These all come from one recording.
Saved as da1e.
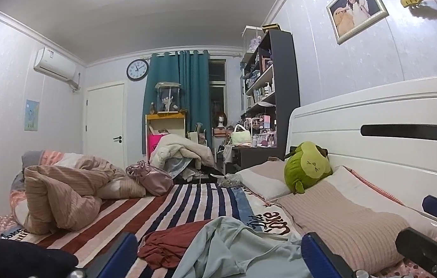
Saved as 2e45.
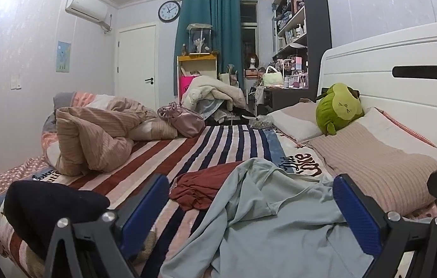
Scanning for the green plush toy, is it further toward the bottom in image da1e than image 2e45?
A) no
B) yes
B
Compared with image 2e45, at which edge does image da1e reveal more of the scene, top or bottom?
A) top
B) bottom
A
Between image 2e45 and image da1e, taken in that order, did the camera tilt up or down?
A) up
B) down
A
